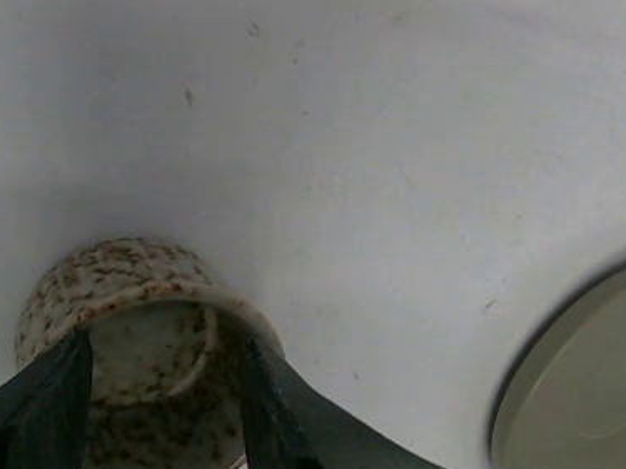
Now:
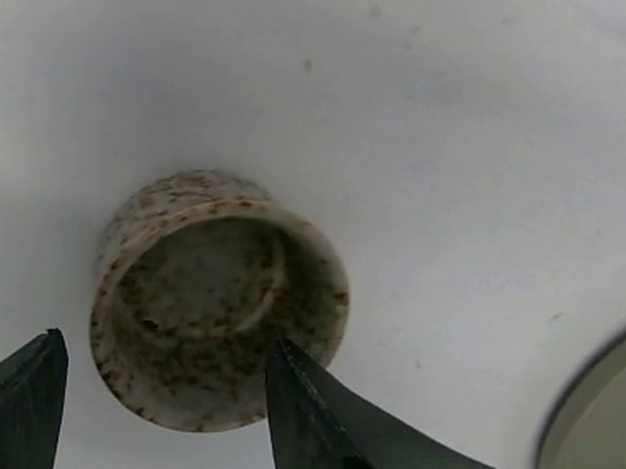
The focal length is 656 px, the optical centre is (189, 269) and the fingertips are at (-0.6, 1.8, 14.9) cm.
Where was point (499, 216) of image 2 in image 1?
[417, 216]
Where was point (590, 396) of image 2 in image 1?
[534, 376]
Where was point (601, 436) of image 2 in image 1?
[550, 411]
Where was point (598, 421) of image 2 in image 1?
[544, 397]
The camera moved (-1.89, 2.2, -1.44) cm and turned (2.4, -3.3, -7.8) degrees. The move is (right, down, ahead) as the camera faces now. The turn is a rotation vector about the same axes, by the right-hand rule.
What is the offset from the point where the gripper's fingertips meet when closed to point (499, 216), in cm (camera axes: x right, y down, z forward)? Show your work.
In image 1: (417, 216)
Lens distortion: small
Without the rotation = (417, 216) rotated by (-2.4, 3.3, 7.8) degrees = (463, 277)
Disparity in y = 277 − 216 = 61 px
Pixels from centre = 277 − 269 = 8 px
Depth = (focal length × move down − pixels from centre × move ahead) ÷ disparity = (656 × 2.2 − 8 × (-1.44)) ÷ 61 = (1443.2 − (-11.52)) ÷ 61 = 1454.72 ÷ 61 = 23.8 cm
Right of the camera ≈ 11.4 cm
Down from the camera ≈ -2.0 cm
Offset = (right, down, depth) − fingertips = (11.4, -2.0, 23.8) − (-0.6, 1.8, 14.9) = (12.0, -3.8, 8.9) cm
Between the fingers? no
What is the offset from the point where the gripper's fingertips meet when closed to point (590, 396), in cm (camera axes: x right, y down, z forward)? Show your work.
In image 1: (534, 376)
Lens distortion: small
Without the rotation = (534, 376) rotated by (-2.4, 3.3, 7.8) degrees = (567, 459)
Disparity in y = 459 − 396 = 63 px
Pixels from centre = 459 − 269 = 190 px
Depth = (focal length × move down − pixels from centre × move ahead) ÷ disparity = (656 × 2.2 − 190 × (-1.44)) ÷ 63 = (1443.2 − (-273.6)) ÷ 63 = 1716.8 ÷ 63 = 27.3 cm
Right of the camera ≈ 16.9 cm
Down from the camera ≈ 5.3 cm
Offset = (right, down, depth) − fingertips = (16.9, 5.3, 27.3) − (-0.6, 1.8, 14.9) = (17.5, 3.5, 12.4) cm
Between the fingers? no
